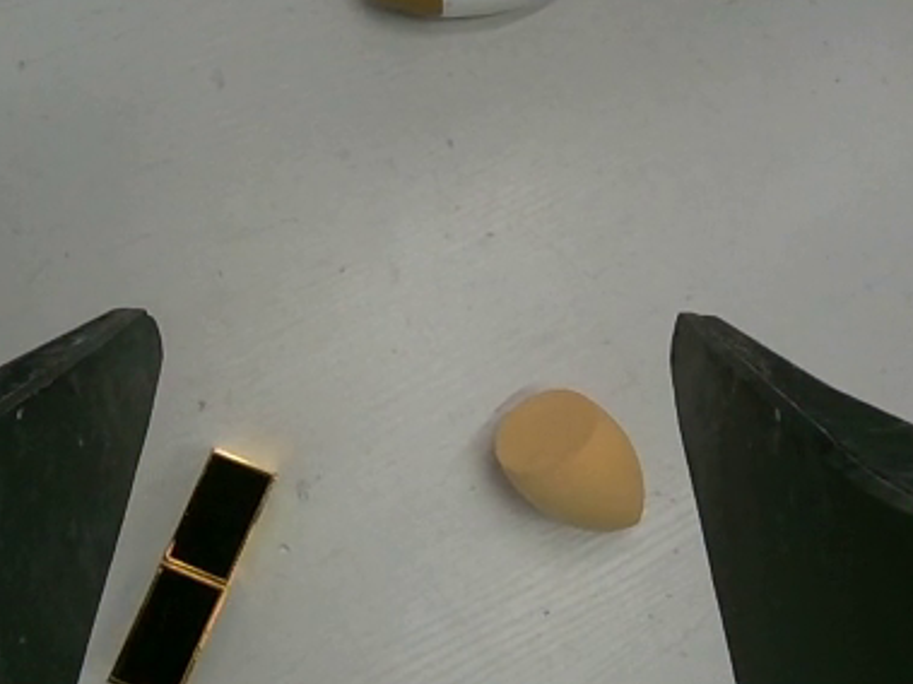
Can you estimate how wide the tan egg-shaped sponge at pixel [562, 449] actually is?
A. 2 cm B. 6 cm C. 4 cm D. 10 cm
C.
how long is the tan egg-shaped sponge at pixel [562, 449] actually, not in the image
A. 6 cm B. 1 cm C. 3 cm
A.
